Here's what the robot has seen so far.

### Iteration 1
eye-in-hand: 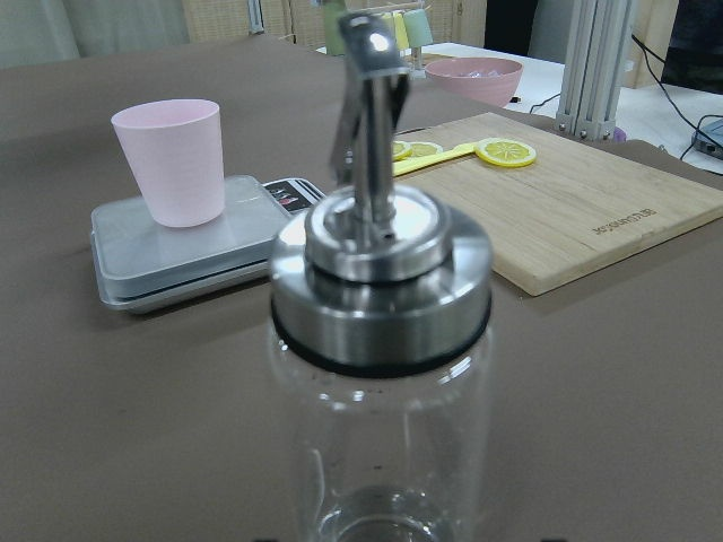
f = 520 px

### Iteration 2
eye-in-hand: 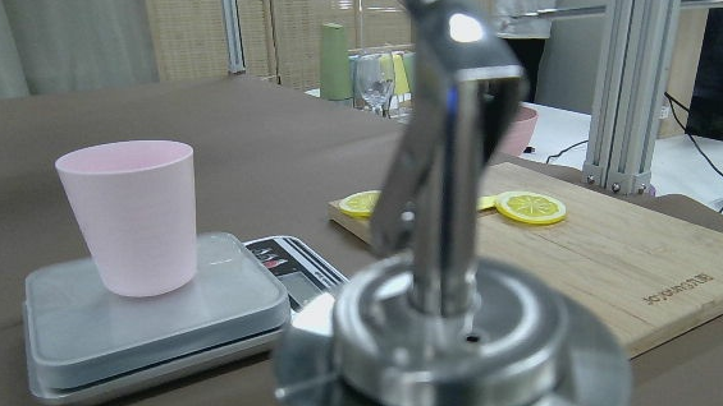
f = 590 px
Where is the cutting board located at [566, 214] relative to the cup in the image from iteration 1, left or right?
right

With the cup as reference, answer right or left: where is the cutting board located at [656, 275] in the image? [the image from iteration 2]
right

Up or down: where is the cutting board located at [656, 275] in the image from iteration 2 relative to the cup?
down

